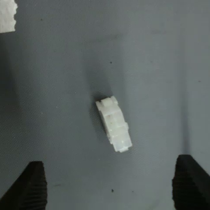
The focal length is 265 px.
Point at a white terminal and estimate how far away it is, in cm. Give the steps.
Position in the image: (113, 124)
Edges: (106, 97), (124, 151)
Span in pixels = sqrt((124 - 106)**2 + (151 - 97)**2) = 57 px
Actual span ~ 3.0 cm
Depth = focal length * actual span / span in pixels = 265 * 3.0 / 57 = 13.9 cm
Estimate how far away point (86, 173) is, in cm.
16.8
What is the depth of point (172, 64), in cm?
15.6
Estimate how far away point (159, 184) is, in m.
0.176
